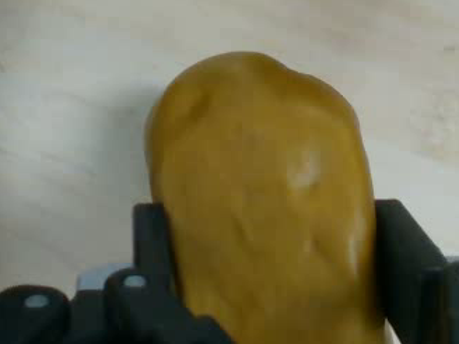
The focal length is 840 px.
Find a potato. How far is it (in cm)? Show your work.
Position in the image: (270, 209)
Edges: (171, 228), (374, 206)
Span in pixels = sqrt((374 - 171)^2 + (228 - 206)^2) = 204 px
Actual span ≈ 4.4 cm
Distance = focal length * actual span / span in pixels = 840 * 4.4 / 204 = 18.1 cm
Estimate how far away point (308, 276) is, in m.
0.172
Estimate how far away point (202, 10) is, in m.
0.280
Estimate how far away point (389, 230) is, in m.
0.176
